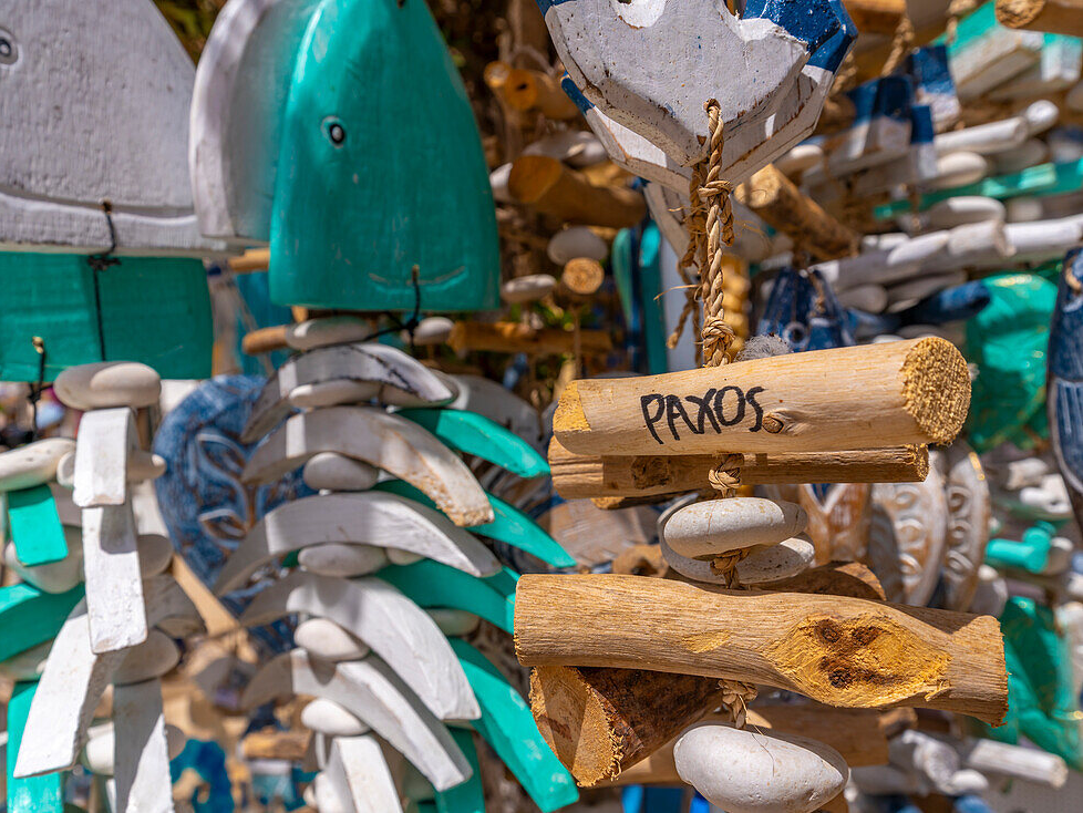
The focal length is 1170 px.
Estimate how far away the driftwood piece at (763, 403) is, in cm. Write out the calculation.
Endpoints: (554, 424), (972, 387)
True span ≈ 9.9 cm
Span in pixels = √((972 - 554)² + (424 - 387)²) = 420 px
Distance = focal length × true span / span in pixels = 1170 × 9.9 / 420 = 27.6 cm
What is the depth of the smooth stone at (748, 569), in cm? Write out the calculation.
Endpoints: (664, 558), (814, 553)
True span ≈ 4.1 cm
Span in pixels = √((814 - 664)² + (558 - 553)²) = 150 px
Distance = focal length × true span / span in pixels = 1170 × 4.1 / 150 = 32.0 cm
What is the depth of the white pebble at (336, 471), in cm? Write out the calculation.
Endpoints: (303, 471), (379, 471)
True span ≈ 2.7 cm
Span in pixels = 379 - 303 = 76 px
Distance = focal length × true span / span in pixels = 1170 × 2.7 / 76 = 41.6 cm
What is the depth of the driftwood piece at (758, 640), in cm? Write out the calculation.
Endpoints: (516, 609), (1005, 671)
True span ≈ 12.1 cm
Span in pixels = √((1005 - 516)² + (671 - 609)²) = 493 px
Distance = focal length × true span / span in pixels = 1170 × 12.1 / 493 = 28.7 cm
